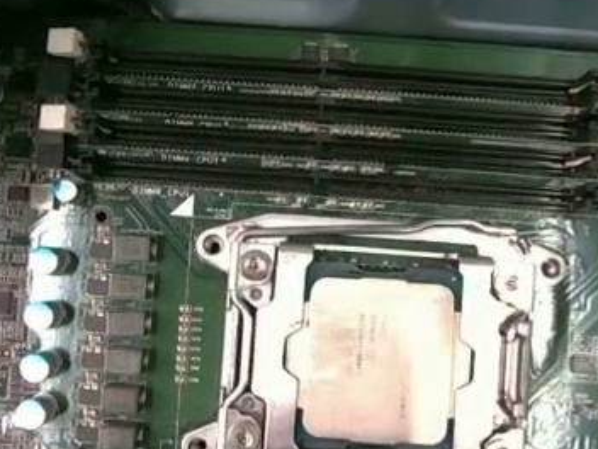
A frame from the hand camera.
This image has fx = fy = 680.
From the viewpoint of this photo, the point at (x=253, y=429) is 7.0 inches away.
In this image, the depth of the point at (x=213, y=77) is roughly 7.5 inches.
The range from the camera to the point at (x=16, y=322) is 7.4 inches.
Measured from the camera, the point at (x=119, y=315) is 7.1 inches away.
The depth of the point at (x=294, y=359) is 7.1 inches.
